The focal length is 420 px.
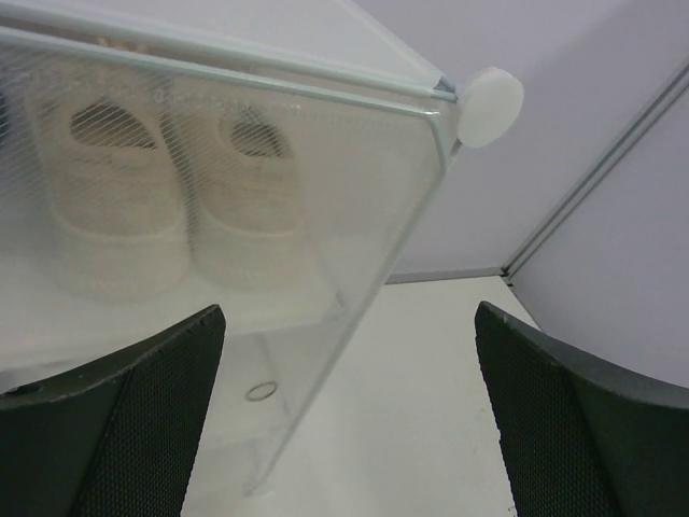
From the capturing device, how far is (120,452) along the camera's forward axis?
8.3 centimetres

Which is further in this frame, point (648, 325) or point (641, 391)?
point (648, 325)

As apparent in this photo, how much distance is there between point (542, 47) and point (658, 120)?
35.4 centimetres

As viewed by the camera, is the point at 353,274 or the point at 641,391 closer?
the point at 641,391

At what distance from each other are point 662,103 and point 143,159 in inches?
34.77

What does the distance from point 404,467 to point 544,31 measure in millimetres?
614

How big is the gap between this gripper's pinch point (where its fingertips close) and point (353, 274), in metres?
0.143

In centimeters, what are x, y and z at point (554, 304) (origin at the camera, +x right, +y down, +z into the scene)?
(46.2, 10.0, 94.9)

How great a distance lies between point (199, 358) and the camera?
0.412ft

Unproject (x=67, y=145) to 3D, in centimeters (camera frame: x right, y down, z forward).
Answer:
(-14.6, -5.9, 21.5)

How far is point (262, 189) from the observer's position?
25.1 cm

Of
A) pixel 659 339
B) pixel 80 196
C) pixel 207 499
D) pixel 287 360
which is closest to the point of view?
pixel 80 196

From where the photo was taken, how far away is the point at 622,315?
82.7cm

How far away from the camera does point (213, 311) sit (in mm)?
139

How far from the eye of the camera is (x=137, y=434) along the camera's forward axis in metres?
0.090

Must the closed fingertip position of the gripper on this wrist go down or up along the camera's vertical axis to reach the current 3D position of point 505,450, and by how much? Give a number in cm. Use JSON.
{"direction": "down", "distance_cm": 3.6}

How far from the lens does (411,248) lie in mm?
808

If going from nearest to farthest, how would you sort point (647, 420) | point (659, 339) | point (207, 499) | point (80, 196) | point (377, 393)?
point (647, 420), point (80, 196), point (207, 499), point (377, 393), point (659, 339)

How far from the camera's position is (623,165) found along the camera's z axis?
814 millimetres

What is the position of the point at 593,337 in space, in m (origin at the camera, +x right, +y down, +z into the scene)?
(0.510, 0.162, 0.878)

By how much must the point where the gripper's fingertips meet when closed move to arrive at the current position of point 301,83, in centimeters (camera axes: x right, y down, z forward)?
(-1.8, -9.1, 2.3)

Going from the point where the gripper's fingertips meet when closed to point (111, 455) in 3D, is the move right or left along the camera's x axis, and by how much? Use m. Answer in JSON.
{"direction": "left", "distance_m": 0.044}

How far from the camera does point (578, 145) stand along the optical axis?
0.777 meters

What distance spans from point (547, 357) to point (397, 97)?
13.8cm

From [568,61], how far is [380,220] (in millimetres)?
537

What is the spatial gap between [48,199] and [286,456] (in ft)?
1.351

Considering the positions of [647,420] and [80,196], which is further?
[80,196]
